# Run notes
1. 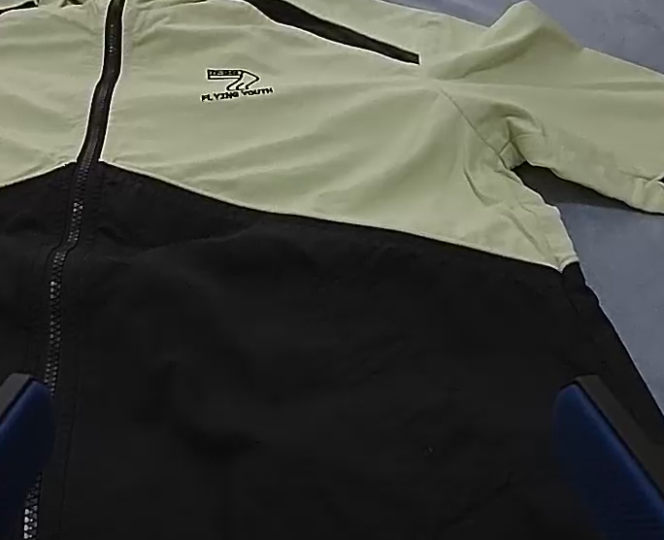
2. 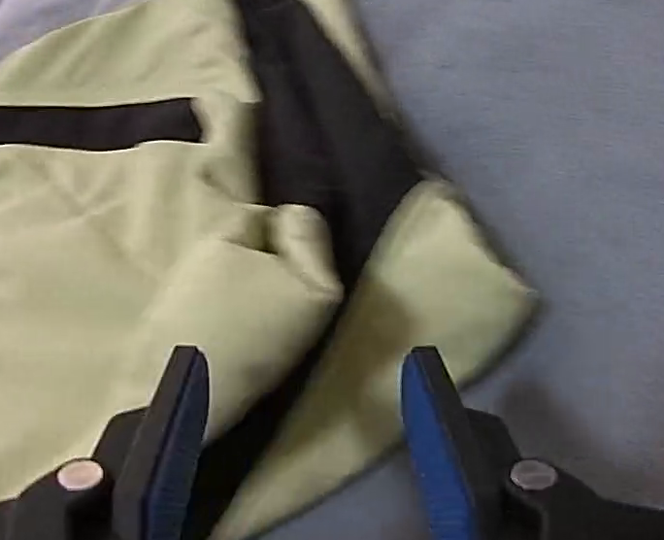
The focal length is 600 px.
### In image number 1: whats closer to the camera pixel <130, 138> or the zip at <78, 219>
The zip at <78, 219>

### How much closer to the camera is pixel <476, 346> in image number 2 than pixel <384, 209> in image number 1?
0.190 m

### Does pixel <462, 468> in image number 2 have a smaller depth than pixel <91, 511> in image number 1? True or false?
True

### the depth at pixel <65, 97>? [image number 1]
~0.396 m

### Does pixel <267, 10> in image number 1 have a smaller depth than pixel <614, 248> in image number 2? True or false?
False

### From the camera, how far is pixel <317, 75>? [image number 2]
~0.224 m

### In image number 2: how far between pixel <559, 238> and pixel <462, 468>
~0.099 m

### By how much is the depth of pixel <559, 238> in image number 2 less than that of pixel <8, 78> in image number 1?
0.236 m

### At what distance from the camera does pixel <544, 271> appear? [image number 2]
~0.161 m

